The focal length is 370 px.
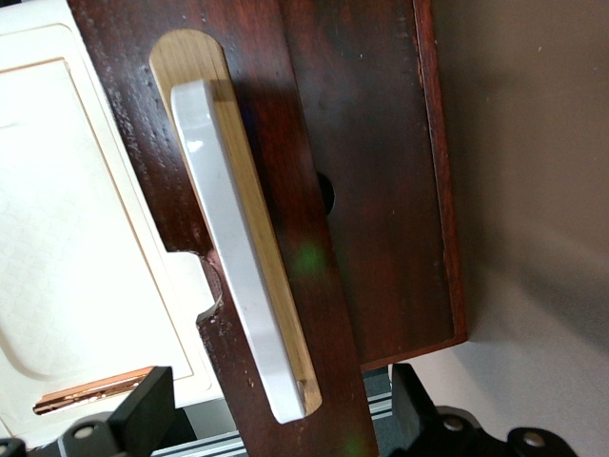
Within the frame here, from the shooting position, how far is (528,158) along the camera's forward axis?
0.636 ft

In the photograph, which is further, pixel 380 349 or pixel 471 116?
pixel 380 349

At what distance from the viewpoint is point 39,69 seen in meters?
0.244

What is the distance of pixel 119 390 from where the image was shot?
31.4cm

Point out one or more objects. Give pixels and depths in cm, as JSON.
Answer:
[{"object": "white bar handle", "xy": [234, 256], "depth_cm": 14.9}]

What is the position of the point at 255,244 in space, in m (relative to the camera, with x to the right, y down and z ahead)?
(-0.022, 0.004, 0.153)

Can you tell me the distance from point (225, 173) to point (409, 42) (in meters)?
0.192

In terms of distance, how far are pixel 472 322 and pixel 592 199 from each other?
192 mm

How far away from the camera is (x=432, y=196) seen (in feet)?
0.968

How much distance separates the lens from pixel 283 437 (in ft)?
0.723

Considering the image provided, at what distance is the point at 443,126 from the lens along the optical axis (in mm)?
279

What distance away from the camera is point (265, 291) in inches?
6.18

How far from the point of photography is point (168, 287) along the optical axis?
30.3cm

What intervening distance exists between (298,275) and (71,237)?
20.3cm

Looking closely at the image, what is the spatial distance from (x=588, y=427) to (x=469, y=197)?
0.503ft

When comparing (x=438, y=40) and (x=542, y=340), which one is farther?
(x=438, y=40)

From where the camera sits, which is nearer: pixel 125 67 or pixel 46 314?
pixel 125 67

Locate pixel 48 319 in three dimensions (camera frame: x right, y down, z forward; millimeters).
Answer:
(-214, 70, 302)
